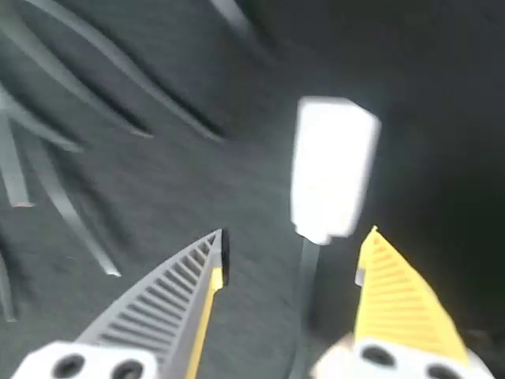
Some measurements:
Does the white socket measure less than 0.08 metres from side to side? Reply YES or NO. YES
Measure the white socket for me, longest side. About 0.069 metres
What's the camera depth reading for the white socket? About 0.162 metres
